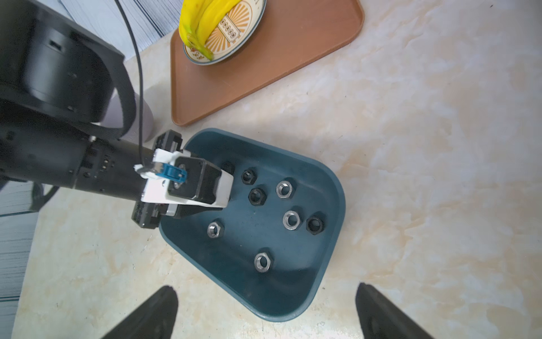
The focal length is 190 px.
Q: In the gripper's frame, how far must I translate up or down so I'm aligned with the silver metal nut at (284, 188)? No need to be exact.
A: 5 cm down
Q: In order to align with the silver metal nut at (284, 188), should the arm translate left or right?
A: right
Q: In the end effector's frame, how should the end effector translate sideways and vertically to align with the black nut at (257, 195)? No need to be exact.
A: 2 cm left / 6 cm down
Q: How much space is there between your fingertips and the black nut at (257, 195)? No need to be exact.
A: 19 cm
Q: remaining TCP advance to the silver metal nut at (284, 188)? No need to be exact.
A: 18 cm
